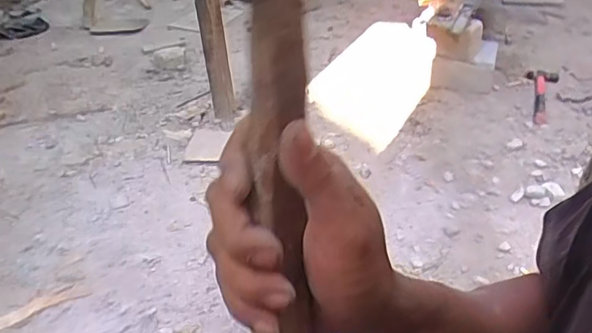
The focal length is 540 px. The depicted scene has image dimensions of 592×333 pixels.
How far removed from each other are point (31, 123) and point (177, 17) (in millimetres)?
942

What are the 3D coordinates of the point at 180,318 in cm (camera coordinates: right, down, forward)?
(-21.6, 28.5, 101.5)

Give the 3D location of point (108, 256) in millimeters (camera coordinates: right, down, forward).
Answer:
(-403, 194, 1162)

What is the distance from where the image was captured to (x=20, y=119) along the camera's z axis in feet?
5.540

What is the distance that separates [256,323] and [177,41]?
1939 mm

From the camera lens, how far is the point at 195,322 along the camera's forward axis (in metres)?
1.006

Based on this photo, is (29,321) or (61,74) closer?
(29,321)

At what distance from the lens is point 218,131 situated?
148.2 centimetres

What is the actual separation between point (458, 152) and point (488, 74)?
0.356m

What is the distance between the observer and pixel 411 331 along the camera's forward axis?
32.0 cm

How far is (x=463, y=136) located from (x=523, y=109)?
24.8 cm

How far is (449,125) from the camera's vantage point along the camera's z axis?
150.3 centimetres

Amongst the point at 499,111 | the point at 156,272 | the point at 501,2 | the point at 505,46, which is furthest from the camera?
the point at 501,2

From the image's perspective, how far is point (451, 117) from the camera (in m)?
1.526

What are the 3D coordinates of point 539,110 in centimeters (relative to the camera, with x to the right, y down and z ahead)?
(70.2, -16.1, 154.7)

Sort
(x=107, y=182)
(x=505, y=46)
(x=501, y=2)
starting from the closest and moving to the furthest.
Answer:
(x=107, y=182) < (x=505, y=46) < (x=501, y=2)

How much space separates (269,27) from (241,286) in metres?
0.123

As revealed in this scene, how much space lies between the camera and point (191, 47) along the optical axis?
2008 millimetres

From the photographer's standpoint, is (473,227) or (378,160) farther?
(378,160)

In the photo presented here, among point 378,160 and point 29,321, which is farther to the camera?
point 378,160

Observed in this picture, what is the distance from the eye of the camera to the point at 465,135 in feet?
4.816

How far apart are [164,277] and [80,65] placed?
1172 mm

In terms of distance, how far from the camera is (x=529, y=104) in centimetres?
158.1
